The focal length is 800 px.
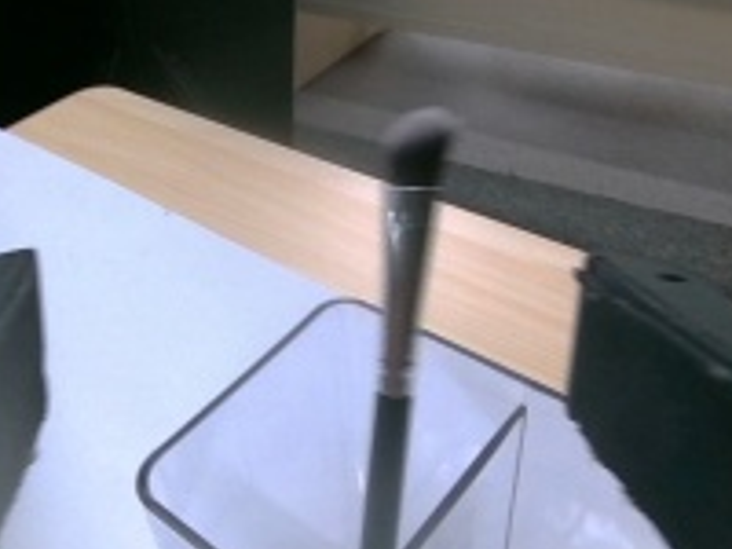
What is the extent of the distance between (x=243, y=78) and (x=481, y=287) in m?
0.969

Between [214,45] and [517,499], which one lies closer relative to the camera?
[517,499]

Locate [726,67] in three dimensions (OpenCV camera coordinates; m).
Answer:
(0.521, -0.306, 1.256)

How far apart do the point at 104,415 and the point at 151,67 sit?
2.855 feet

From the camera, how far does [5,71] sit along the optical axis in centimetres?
85.2

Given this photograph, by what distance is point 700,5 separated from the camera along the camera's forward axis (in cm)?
122.1

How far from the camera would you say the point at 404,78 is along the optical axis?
1.869 metres

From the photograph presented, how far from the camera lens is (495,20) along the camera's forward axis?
1408mm

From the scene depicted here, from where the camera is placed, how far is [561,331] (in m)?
0.330

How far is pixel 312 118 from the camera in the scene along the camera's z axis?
1759 millimetres

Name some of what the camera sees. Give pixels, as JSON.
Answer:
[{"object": "makeup brush", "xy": [400, 364]}]

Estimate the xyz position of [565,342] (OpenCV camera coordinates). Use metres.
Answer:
(0.075, 0.026, 0.325)

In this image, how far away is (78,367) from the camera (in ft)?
0.947

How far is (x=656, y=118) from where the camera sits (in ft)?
5.497

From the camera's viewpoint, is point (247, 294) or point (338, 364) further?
point (247, 294)

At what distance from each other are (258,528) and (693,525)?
0.277ft

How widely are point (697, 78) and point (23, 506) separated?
49.76 inches

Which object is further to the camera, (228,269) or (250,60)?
(250,60)
